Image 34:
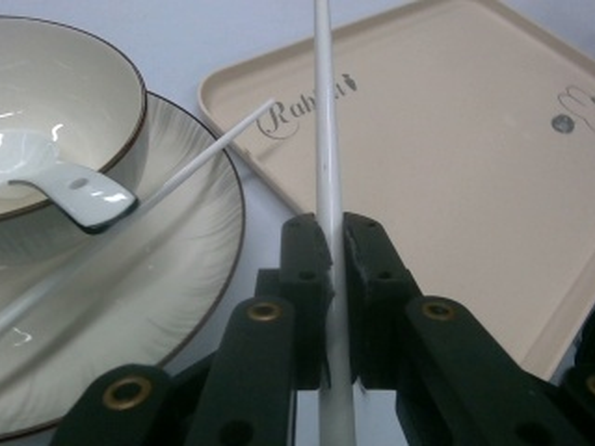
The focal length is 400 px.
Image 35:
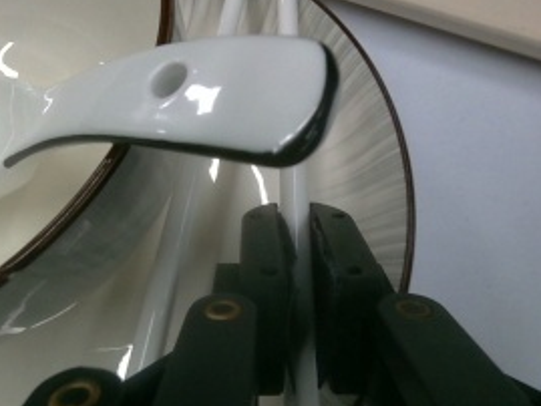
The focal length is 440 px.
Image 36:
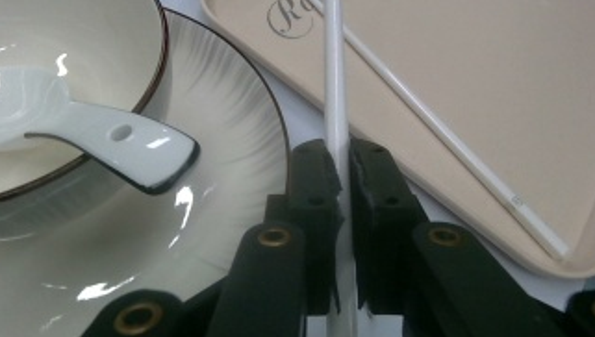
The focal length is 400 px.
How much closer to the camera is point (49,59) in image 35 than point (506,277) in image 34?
12.3cm
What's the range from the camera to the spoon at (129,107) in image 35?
5.8cm
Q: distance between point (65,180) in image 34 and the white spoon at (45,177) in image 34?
1.1cm
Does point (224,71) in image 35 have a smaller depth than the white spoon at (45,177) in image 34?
yep
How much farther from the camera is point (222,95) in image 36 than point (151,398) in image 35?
13.3cm
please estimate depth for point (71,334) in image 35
12.0cm
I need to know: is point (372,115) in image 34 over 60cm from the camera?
nope
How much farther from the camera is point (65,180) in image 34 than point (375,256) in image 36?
4.3cm
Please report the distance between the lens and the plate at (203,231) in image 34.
20.2cm
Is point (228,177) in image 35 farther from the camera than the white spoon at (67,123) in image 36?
yep
